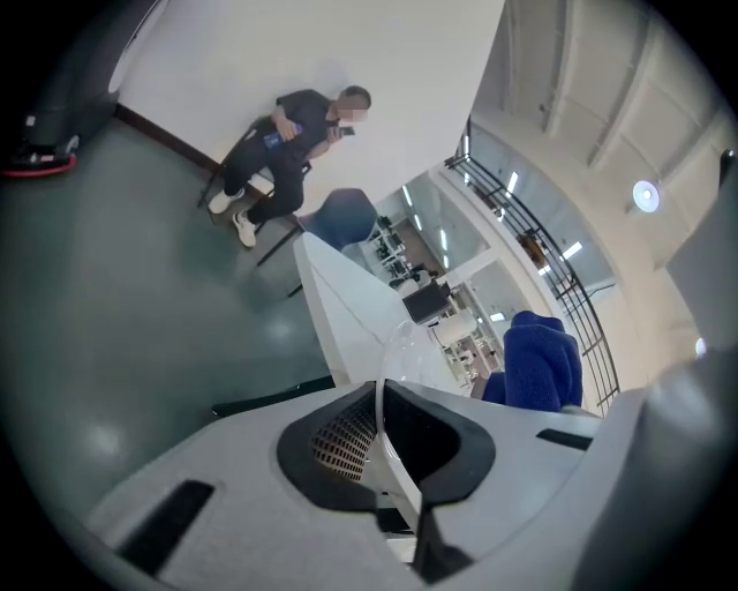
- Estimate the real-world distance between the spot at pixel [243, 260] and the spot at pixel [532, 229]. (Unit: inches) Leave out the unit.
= 192.1
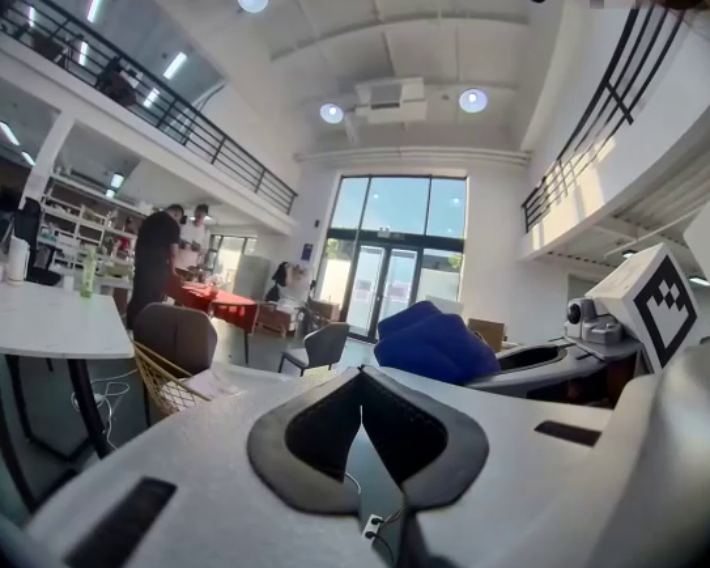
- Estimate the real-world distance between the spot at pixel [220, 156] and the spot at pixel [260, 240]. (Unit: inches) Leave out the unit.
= 117.8
